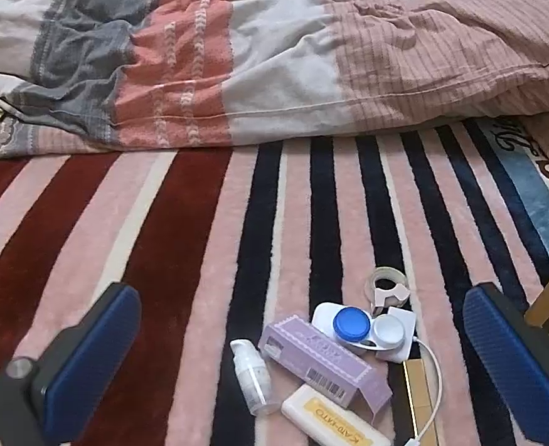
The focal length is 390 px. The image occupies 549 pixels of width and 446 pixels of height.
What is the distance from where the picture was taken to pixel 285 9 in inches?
19.83

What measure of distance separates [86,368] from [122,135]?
456 millimetres

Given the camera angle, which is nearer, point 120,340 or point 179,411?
point 120,340

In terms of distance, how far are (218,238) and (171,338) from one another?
12.2cm

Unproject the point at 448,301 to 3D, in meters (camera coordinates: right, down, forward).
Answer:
(0.168, 0.081, 0.346)

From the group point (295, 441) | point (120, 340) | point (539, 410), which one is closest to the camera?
point (539, 410)

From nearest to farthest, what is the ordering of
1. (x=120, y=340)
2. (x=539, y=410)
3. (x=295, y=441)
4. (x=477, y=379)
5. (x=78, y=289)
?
(x=539, y=410)
(x=120, y=340)
(x=295, y=441)
(x=477, y=379)
(x=78, y=289)

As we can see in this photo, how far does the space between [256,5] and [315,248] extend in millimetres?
365

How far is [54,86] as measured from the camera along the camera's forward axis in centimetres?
47.5

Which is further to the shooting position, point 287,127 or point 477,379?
point 287,127

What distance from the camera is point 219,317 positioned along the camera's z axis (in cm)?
32.7

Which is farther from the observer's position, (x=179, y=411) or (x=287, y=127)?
(x=287, y=127)

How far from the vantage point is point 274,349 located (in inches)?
11.23

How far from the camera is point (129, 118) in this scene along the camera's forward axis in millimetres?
476

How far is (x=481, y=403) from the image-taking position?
0.877ft

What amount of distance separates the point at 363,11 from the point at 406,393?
22.34 inches

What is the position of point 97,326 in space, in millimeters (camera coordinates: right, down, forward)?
(-45, 28, 89)

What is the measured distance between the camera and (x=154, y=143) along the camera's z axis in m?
0.488

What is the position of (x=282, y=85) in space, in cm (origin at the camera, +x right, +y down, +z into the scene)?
(0.9, -17.7, 47.6)

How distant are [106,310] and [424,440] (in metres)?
0.251

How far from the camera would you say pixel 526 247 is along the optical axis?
39.4 cm

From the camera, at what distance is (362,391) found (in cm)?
24.7

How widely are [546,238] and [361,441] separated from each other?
356mm
